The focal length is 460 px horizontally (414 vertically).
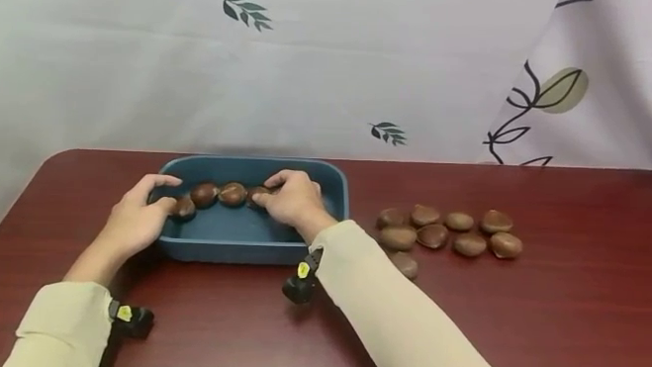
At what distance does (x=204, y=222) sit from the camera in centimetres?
60.8

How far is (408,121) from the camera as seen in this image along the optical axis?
0.672m

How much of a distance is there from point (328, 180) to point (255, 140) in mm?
140

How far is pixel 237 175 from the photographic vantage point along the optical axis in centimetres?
62.8

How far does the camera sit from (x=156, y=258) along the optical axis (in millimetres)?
551

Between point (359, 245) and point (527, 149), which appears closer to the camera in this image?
point (359, 245)

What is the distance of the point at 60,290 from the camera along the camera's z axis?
0.427 meters

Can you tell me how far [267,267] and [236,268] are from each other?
3.8 cm

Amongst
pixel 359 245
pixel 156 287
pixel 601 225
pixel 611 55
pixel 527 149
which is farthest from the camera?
pixel 527 149

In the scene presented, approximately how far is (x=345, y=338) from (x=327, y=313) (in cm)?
3.6

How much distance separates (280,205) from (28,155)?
380 mm

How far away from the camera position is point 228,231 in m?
0.598

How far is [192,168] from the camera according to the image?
61.1 centimetres

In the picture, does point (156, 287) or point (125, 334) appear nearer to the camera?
point (125, 334)

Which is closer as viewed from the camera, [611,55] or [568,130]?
[611,55]

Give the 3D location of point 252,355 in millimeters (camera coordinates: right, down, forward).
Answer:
(-77, 200, 477)

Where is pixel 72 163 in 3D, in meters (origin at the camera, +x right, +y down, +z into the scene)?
(-0.376, -0.032, 0.677)

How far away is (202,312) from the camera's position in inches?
20.14

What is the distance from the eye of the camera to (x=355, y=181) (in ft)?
2.374

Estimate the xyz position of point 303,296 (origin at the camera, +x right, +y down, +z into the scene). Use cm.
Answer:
(-2.3, 13.2, 47.6)

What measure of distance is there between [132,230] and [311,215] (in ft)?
0.628

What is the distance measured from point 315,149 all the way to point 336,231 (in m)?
0.264

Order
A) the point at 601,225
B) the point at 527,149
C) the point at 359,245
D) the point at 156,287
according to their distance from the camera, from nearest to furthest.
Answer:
the point at 359,245, the point at 156,287, the point at 601,225, the point at 527,149
